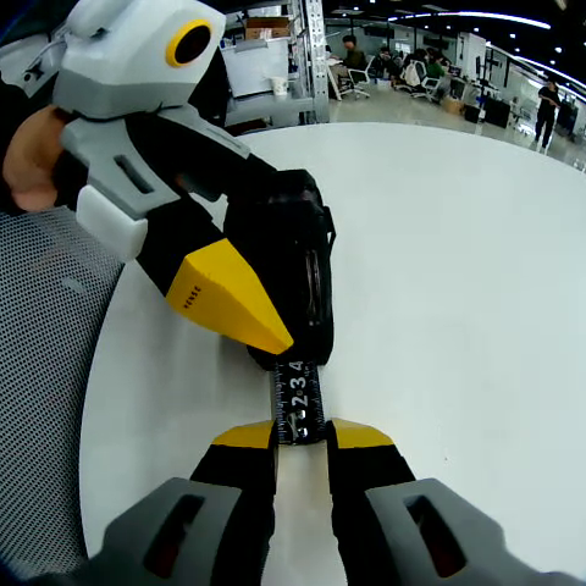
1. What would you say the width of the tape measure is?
0.9 inches
